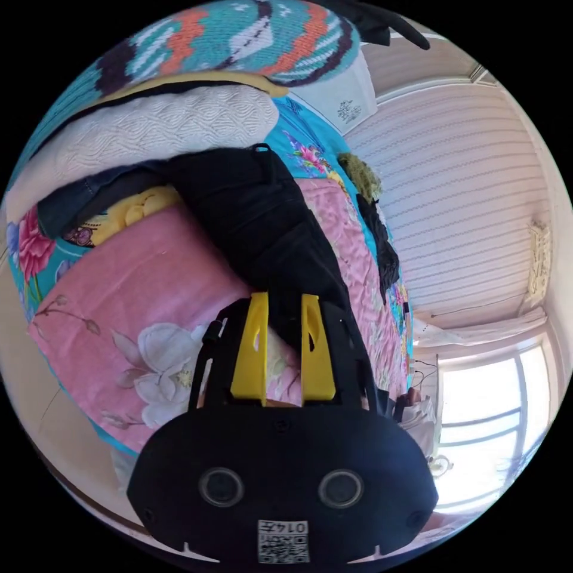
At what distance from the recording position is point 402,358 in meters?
1.25

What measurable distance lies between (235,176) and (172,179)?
90 mm

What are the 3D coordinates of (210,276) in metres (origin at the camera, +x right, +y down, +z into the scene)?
(-0.105, -0.021, 0.211)

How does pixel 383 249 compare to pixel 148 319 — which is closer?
pixel 148 319

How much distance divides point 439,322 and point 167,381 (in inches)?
129.33

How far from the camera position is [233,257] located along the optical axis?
0.21 metres

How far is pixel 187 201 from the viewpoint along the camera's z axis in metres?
0.18

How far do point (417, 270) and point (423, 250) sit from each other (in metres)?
0.32

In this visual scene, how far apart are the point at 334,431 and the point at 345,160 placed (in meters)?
1.42

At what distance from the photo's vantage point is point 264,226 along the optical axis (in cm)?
20.3

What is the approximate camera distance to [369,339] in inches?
24.31

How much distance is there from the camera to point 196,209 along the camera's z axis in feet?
0.60

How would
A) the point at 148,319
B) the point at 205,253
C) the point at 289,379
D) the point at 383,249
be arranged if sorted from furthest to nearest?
the point at 383,249 > the point at 289,379 > the point at 205,253 > the point at 148,319

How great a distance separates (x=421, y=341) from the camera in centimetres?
223.3

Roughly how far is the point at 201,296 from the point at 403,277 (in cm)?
270.3

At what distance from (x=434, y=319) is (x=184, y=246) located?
320.8 cm

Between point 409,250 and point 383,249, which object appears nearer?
point 383,249

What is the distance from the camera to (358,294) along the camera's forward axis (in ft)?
1.93

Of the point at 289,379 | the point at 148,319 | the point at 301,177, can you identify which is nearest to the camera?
the point at 148,319

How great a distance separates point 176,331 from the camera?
16.7 centimetres

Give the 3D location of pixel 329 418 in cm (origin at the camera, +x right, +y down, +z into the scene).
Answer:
(1.3, 4.3, 4.7)

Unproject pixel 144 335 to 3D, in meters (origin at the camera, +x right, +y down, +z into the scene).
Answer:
(-0.159, 0.048, 0.140)

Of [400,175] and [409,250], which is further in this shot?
[409,250]
